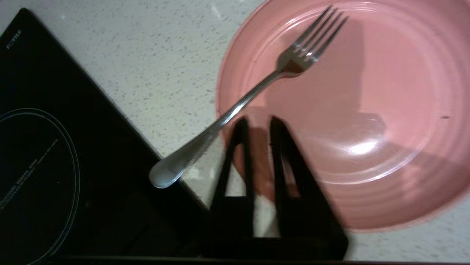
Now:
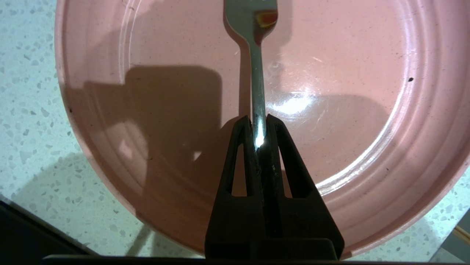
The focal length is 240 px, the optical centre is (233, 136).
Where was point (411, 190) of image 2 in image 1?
[437, 196]
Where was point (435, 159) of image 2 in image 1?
[460, 176]
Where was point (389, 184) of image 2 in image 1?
[419, 190]
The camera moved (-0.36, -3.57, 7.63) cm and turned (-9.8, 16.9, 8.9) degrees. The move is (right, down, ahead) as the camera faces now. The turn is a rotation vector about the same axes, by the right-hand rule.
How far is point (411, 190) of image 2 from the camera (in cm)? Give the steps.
Match in image 1: (437, 196)
Lens distortion: small
With the camera's turn undone = (437, 196) rotated by (9.8, -16.9, -8.9) degrees = (338, 126)
Parallax in x = 338 - 411 = -73 px
Pixels from centre = 338 - 233 = 105 px
Depth = (focal length * move right - pixels from centre * move ahead) / parallax = (240 * (-0.36) - 105 * 7.63) / (-73) = (-86.4 - 801.15) / (-73) = -887.55 / (-73) = 12.2 cm
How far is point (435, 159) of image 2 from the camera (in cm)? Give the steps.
Match in image 1: (460, 176)
Lens distortion: small
With the camera's turn undone = (460, 176) rotated by (9.8, -16.9, -8.9) degrees = (352, 107)
Parallax in x = 352 - 435 = -83 px
Pixels from centre = 352 - 233 = 119 px
Depth = (focal length * move right - pixels from centre * move ahead) / parallax = (240 * (-0.36) - 119 * 7.63) / (-83) = (-86.4 - 907.97) / (-83) = -994.37 / (-83) = 12.0 cm
